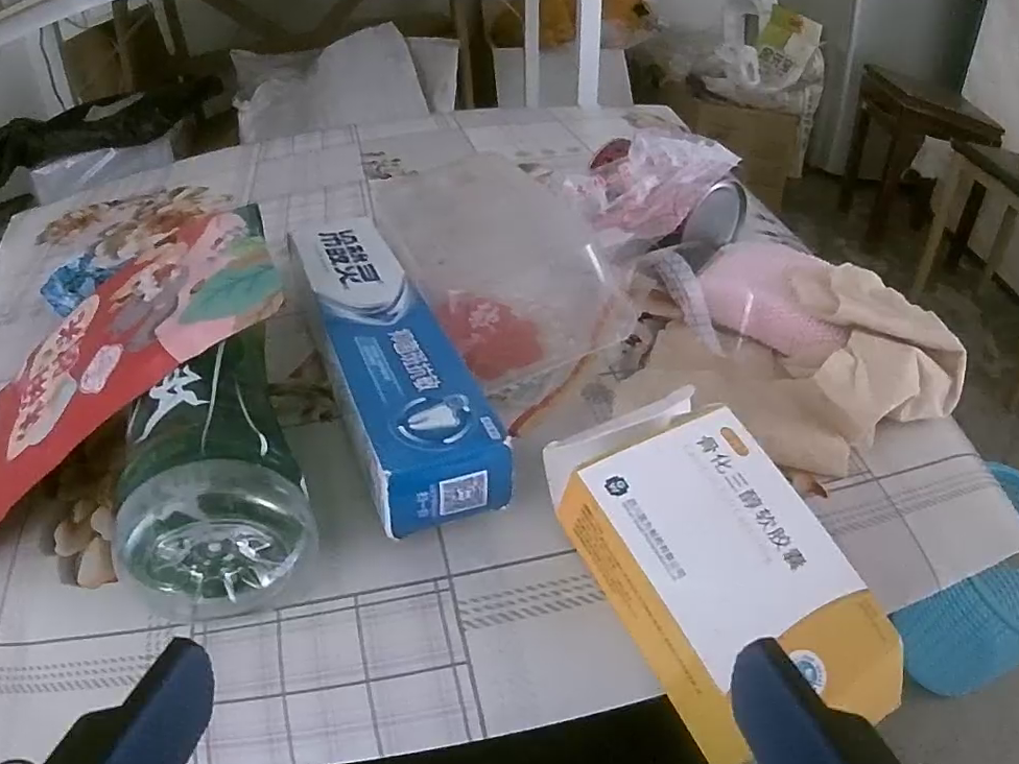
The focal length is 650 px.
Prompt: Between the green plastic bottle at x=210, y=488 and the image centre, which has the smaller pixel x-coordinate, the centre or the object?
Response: The object

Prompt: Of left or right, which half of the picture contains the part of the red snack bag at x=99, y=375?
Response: Left

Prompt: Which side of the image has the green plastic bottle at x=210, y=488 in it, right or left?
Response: Left

